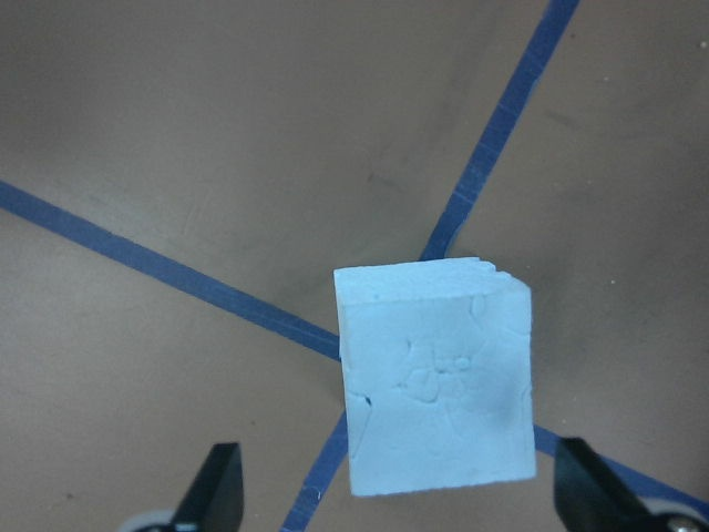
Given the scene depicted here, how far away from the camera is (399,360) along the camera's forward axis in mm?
151

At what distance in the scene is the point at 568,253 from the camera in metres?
0.20

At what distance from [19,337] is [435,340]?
0.17m

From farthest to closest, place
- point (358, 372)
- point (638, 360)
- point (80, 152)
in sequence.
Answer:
point (638, 360) → point (80, 152) → point (358, 372)

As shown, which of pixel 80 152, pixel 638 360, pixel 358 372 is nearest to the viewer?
pixel 358 372

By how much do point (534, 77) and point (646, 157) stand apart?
0.179 feet

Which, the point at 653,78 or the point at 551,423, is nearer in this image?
the point at 653,78

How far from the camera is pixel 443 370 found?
0.497 feet

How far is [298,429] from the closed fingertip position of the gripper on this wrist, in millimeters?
66

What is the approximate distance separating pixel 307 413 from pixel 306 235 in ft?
0.24

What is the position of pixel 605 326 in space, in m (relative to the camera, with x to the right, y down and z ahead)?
(0.102, 0.025, 0.211)

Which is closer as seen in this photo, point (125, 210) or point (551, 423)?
point (125, 210)

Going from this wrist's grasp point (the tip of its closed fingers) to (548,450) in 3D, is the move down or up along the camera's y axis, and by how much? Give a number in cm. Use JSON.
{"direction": "down", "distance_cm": 2.1}

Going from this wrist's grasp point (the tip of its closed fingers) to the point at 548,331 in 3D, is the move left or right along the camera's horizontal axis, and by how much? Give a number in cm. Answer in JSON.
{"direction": "right", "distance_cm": 6.7}

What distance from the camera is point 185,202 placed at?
19.8 centimetres

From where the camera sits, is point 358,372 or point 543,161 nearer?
point 358,372

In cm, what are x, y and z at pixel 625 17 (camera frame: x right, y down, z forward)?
(10.0, -9.3, 19.1)

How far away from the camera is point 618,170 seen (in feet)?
0.66

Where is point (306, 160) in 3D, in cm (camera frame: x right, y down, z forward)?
(-1.9, -4.0, 19.6)

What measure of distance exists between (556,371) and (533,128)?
9.9cm

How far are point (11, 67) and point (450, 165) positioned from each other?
0.17 meters

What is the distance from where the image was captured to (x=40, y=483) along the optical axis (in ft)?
0.71

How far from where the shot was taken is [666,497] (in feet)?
0.74

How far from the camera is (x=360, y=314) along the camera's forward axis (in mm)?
148

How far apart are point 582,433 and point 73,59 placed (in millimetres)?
250

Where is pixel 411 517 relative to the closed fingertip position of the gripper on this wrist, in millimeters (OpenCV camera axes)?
(12, 52, 64)

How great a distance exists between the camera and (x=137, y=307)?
0.20 m
